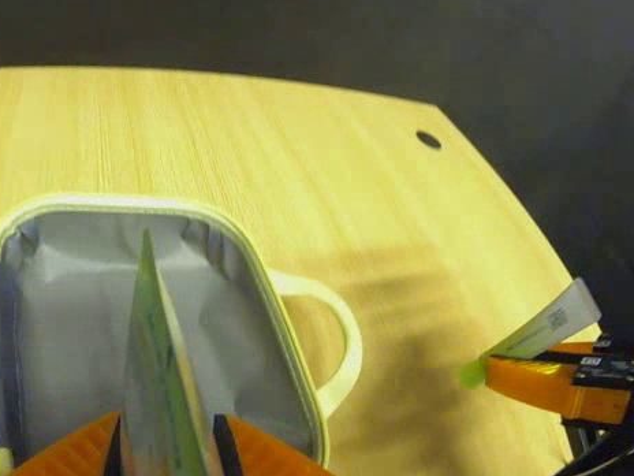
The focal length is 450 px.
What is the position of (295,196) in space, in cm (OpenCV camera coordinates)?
(-2.6, -5.9, 55.2)

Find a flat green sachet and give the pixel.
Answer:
(160, 402)

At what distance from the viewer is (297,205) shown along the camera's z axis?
54.0cm

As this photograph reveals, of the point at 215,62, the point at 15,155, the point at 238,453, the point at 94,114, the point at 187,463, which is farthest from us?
the point at 215,62

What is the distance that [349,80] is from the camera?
779mm

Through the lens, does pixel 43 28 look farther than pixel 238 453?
Yes

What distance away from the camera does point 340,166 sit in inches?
25.15

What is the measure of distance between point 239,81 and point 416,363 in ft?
1.95

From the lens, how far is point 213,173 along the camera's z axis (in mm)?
526

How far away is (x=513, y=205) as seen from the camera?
789 millimetres

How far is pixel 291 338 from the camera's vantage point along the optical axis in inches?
12.16

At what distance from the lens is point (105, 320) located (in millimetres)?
325

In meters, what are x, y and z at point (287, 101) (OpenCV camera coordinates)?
(-0.041, -0.267, 0.731)

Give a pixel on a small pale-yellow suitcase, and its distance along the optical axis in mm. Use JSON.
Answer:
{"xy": [313, 335], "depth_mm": 385}

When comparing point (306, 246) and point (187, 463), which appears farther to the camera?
point (306, 246)

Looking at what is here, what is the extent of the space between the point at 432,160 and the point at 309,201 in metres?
0.33

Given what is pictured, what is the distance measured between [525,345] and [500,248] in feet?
1.28

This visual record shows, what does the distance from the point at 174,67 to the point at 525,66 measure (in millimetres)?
755

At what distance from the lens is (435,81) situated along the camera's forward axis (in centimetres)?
82.3
